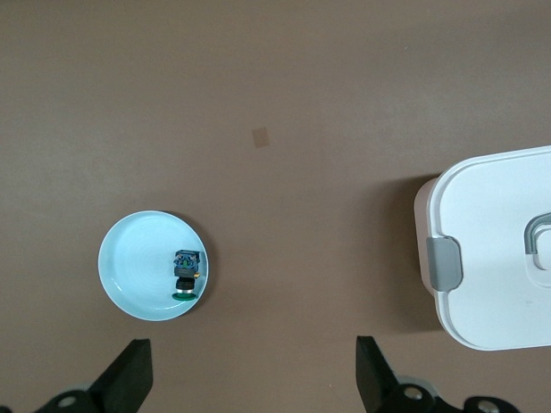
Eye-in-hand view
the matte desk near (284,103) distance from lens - 55.3 centimetres
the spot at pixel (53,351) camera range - 60.7 centimetres
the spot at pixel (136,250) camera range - 58.4 centimetres
